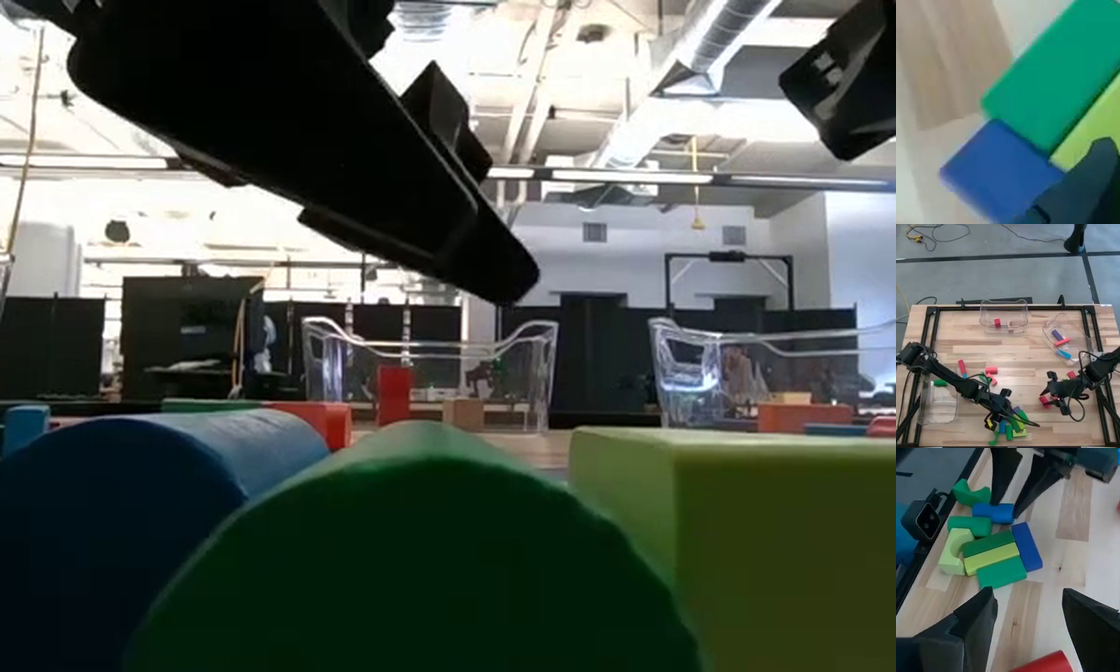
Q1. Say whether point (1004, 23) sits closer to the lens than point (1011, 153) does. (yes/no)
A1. no

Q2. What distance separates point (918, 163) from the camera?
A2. 17.7 cm

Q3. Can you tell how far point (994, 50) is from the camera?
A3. 19.0 cm

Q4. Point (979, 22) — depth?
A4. 19.6 cm

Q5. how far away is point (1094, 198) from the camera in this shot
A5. 7.6 cm

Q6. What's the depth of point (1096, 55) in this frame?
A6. 16.9 cm

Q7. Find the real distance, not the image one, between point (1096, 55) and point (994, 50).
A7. 4.1 cm

